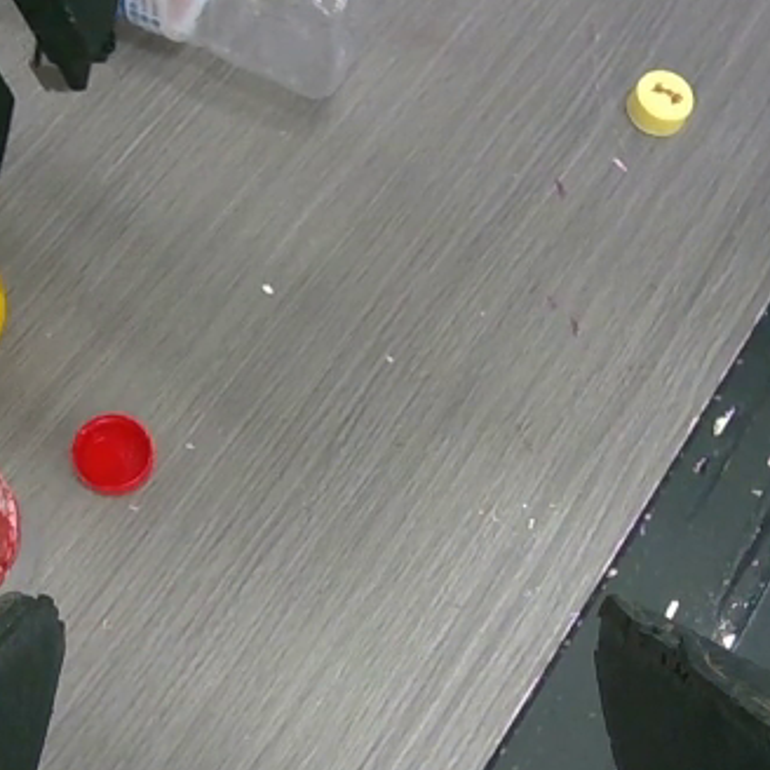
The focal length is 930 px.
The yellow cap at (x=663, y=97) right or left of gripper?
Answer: right
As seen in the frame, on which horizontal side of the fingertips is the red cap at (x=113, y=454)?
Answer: left
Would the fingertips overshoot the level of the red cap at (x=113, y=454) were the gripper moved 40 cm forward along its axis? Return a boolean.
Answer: true
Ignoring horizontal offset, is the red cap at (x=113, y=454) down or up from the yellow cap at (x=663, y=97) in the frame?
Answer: down
